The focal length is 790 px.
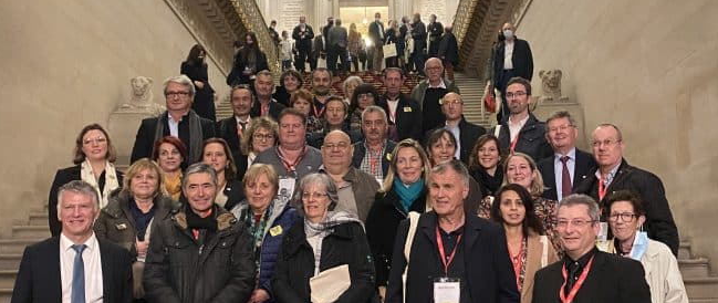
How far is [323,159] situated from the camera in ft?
18.2

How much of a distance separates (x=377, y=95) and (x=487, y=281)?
3857 millimetres

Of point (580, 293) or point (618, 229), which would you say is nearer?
point (580, 293)

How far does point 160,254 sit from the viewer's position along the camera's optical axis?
14.4 ft

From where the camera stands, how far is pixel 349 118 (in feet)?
25.5

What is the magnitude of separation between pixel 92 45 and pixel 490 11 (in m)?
11.0

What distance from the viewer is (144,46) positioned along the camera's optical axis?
46.2 feet

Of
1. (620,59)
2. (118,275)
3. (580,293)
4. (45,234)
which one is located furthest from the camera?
(620,59)

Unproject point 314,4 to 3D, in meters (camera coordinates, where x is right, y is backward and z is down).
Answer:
(-1.86, -33.26, -6.16)

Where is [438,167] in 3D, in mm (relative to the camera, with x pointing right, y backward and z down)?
(424, -4205, 85)

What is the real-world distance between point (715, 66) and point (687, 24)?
86 centimetres

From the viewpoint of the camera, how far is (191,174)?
14.8 feet

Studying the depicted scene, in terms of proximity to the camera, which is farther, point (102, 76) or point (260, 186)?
point (102, 76)

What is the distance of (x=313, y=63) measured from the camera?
22.4 meters

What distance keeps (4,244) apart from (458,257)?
5.26 m

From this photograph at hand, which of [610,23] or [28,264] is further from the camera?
[610,23]

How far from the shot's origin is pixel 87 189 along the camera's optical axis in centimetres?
407

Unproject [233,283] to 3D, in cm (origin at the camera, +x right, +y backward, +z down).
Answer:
(-69, -436, 73)

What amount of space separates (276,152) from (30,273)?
237cm

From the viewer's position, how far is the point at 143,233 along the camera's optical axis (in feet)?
15.9

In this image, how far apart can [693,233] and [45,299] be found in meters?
5.80

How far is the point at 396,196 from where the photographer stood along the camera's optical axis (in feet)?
16.5

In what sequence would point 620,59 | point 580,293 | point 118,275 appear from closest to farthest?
point 580,293 → point 118,275 → point 620,59
